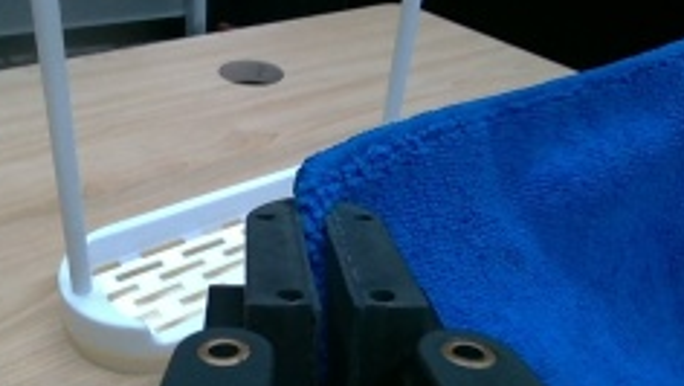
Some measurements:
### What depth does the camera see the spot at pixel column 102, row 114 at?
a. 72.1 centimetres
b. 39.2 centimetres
b

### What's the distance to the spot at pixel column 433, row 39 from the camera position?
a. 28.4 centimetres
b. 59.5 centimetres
b

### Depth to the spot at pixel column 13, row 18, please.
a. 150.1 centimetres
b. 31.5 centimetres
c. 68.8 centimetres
a

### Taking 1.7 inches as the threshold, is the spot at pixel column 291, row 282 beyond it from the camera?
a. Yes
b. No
a

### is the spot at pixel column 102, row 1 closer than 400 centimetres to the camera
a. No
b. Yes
b

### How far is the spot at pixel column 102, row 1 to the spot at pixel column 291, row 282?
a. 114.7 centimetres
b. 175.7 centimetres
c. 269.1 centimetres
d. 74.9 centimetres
b

